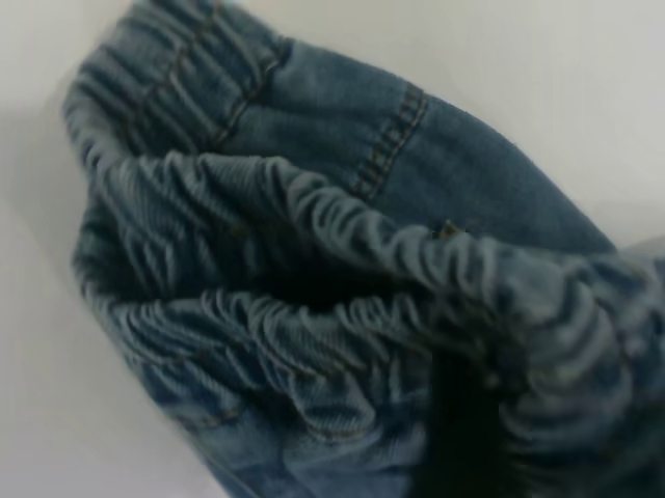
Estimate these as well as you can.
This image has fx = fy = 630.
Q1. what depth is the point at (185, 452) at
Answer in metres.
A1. Looks like 0.209 m.

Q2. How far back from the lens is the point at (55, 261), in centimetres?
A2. Roughly 19.2 cm from the viewpoint.

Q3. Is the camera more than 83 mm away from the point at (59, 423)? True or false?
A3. true

